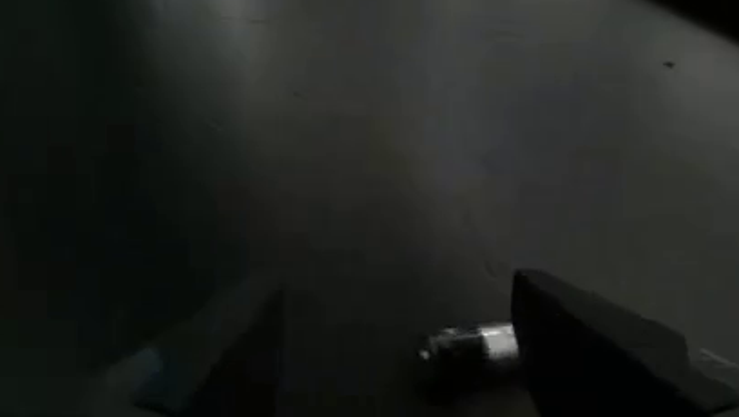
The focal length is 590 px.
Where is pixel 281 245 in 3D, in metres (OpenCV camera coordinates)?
(-0.022, 0.009, 0.144)

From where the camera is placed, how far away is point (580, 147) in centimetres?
20.2

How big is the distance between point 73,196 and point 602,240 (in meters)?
0.14

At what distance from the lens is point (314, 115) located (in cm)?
18.9

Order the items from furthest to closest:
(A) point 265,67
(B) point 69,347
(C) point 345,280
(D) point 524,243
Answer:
(A) point 265,67 → (D) point 524,243 → (C) point 345,280 → (B) point 69,347

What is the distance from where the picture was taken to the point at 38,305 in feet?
0.39

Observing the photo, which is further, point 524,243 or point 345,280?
point 524,243

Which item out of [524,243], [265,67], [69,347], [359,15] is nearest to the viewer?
[69,347]

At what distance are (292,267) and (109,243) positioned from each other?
0.142ft

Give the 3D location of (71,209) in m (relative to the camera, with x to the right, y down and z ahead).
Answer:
(-0.073, 0.000, 0.141)

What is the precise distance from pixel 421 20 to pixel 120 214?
0.544ft

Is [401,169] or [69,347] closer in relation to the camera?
[69,347]

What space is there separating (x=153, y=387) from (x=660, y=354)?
58 mm

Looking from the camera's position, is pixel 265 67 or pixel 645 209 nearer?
pixel 645 209

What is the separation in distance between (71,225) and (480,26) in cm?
19.7

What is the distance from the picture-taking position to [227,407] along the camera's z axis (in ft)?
0.23

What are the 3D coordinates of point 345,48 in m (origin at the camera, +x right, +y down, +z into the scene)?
(-0.010, -0.063, 0.227)

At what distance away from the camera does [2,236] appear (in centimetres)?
13.1

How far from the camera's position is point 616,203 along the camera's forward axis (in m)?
0.18

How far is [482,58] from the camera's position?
0.787 feet

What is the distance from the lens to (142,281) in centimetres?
12.9

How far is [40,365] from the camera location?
0.361 feet

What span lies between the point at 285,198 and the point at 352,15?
0.411 ft
